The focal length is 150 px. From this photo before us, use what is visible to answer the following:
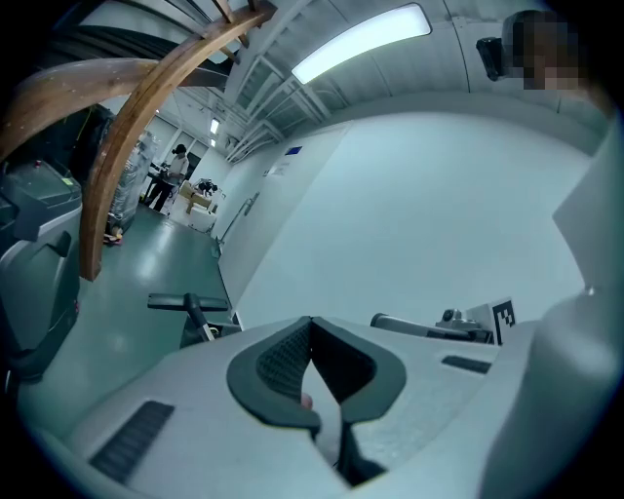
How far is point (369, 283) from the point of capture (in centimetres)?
59.6

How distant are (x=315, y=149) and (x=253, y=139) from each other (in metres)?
2.523

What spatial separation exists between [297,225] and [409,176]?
2.464 feet

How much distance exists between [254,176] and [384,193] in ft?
7.701

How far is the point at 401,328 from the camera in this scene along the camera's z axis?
0.389 feet

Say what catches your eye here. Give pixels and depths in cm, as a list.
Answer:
- nozzle (190, 304): 35.0 cm

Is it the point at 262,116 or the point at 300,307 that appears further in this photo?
the point at 262,116

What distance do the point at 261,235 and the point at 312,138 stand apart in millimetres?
1231

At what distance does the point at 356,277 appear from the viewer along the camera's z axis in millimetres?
642

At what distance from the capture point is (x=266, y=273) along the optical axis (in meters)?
1.062

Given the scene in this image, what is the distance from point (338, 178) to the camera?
0.949 meters

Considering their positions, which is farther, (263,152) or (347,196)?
(263,152)

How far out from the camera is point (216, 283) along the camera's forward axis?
4.935 ft

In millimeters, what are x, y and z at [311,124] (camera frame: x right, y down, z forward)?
(2, -1751, 1729)

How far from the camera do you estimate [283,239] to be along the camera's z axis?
1081mm

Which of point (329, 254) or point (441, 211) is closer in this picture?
point (441, 211)

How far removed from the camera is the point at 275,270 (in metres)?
1.009

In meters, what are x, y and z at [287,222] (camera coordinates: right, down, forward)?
(-0.189, -0.194, 1.129)
